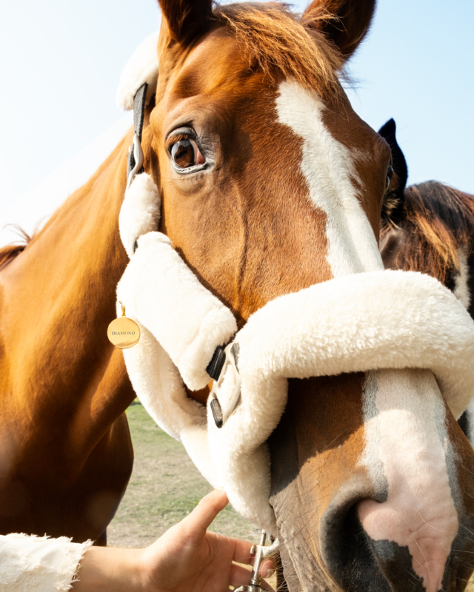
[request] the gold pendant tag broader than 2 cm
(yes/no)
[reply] yes
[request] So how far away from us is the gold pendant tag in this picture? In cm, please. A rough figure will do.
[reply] 69 cm
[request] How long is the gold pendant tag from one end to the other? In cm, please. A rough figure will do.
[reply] 5 cm
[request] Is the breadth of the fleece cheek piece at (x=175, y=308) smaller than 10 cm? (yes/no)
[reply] yes
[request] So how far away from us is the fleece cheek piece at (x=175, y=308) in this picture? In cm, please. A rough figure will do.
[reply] 59 cm
